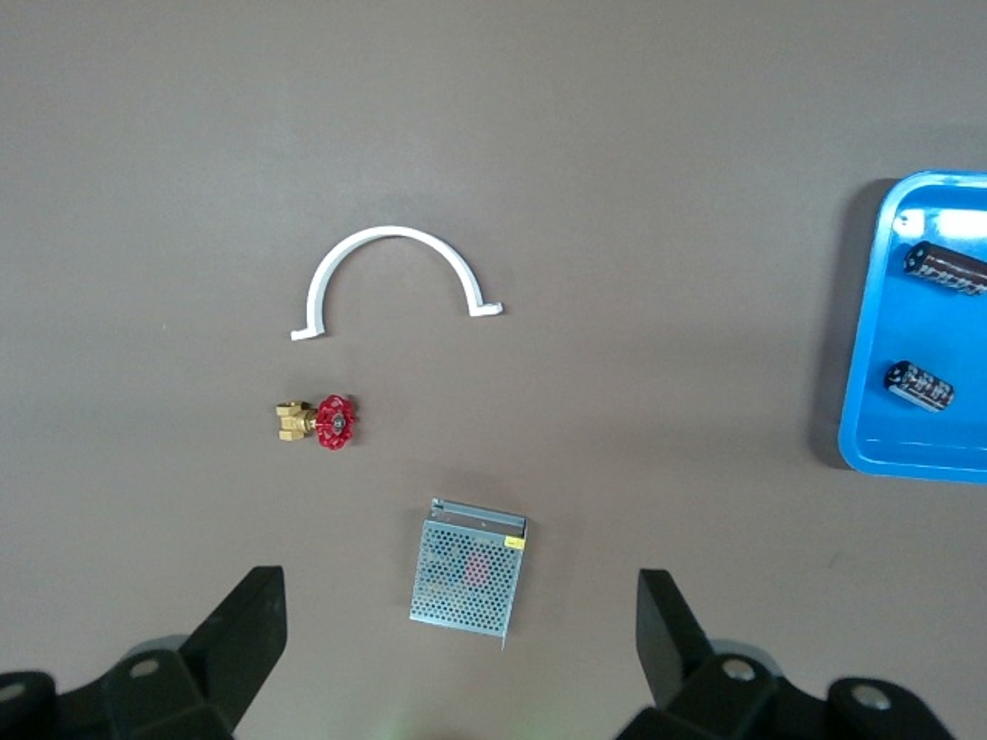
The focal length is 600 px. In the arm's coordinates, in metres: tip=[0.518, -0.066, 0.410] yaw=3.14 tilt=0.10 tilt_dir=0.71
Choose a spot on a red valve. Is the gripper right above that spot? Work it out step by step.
Red valve: at (336, 415)
Going straight down, the gripper lands at: (521, 374)
Offset right in the picture ≈ -0.173 m
Offset up in the picture ≈ -0.033 m
Picture right, in the arm's axes = (cos(yaw), sin(yaw)) = (cos(3.14), sin(3.14)) = (-1.000, 0.002)
Picture up, in the arm's axes = (-sin(yaw), cos(yaw)) = (-0.002, -1.000)
Move = offset right × picture right + offset up × picture up = -0.173 × (-1.000, 0.002) + (-0.033) × (-0.002, -1.000) = (0.173, 0.033) m
Goal = tip + move = (0.518, -0.066) + (0.173, 0.033) = (0.691, -0.033) m
Length of the move = √(0.173² + 0.033²) = 0.176 m
Lined up (within 0.02 m)? 0.176 ≥ 0.02, so no
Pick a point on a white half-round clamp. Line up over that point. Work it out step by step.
White half-round clamp: at (381, 232)
Going straight down, the gripper lands at: (521, 374)
Offset right in the picture ≈ -0.124 m
Offset up in the picture ≈ 0.136 m
Picture right, in the arm's axes = (cos(yaw), sin(yaw)) = (cos(3.14), sin(3.14)) = (-1.000, 0.002)
Picture up, in the arm's axes = (-sin(yaw), cos(yaw)) = (-0.002, -1.000)
Move = offset right × picture right + offset up × picture up = -0.124 × (-1.000, 0.002) + 0.136 × (-0.002, -1.000) = (0.124, -0.136) m
Goal = tip + move = (0.518, -0.066) + (0.124, -0.136) = (0.642, -0.202) m
Length of the move = √(0.124² + (-0.136)²) = 0.184 m
Lined up before the move (within 0.02 m)? 0.184 ≥ 0.02, so no
